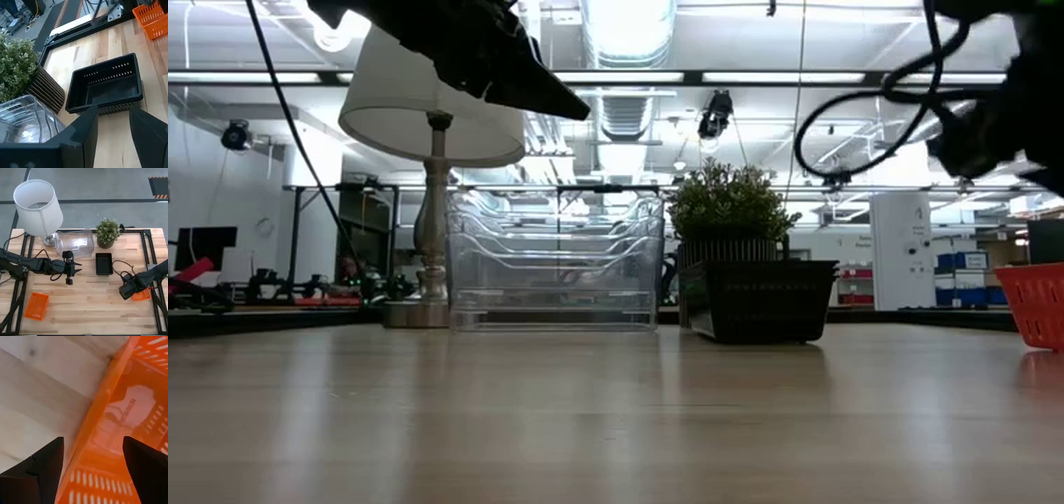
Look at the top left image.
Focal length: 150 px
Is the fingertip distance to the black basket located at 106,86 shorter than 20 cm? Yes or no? no
